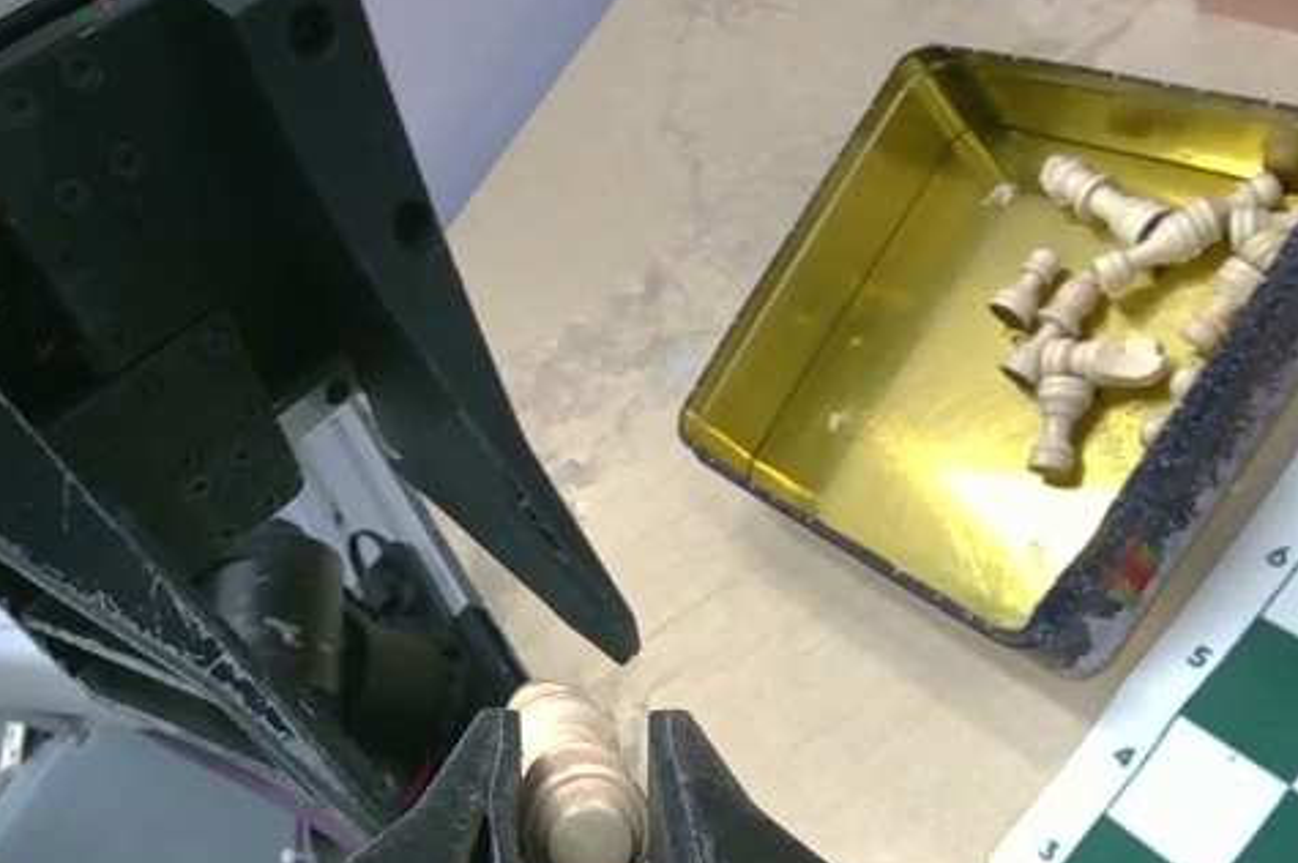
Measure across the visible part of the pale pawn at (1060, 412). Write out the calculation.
Actual size ≈ 3.4 cm
Edge pixels: (1044, 476), (1070, 375)
Apparent size = √((1070 − 1044)² + (476 − 375)²) = 104 px
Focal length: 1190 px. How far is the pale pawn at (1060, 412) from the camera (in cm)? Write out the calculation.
Depth = focal length × actual size / apparent size = 1190 × 3.4 / 104 = 38.9 cm
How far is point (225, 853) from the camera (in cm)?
65.2
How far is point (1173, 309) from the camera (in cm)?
38.6
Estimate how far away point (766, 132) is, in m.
0.545
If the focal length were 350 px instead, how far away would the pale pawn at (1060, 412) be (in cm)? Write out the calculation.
Depth = focal length × actual size / apparent size = 350 × 3.4 / 104 = 11.4 cm
